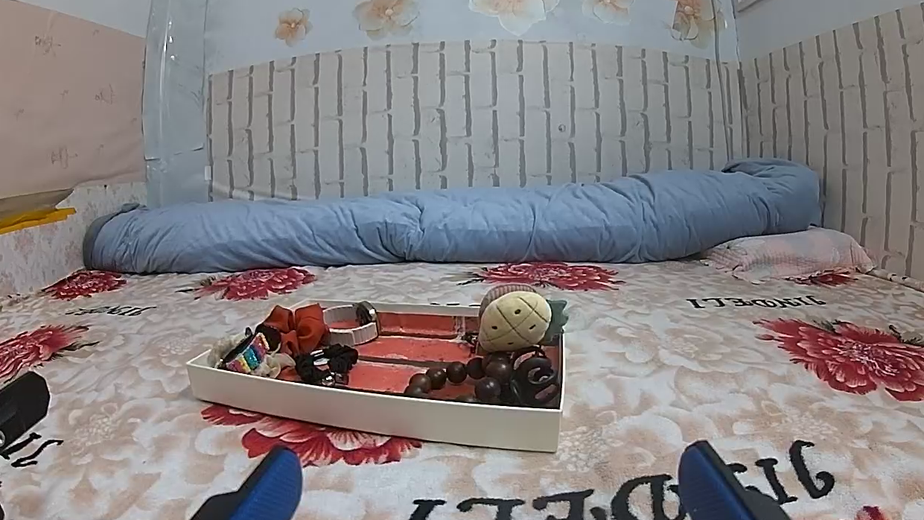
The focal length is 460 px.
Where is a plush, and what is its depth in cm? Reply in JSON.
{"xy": [517, 322], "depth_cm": 34.8}
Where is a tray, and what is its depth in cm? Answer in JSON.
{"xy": [375, 410], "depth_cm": 32.4}
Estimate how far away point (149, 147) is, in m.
1.21
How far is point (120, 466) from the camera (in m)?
0.25
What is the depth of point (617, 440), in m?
0.31
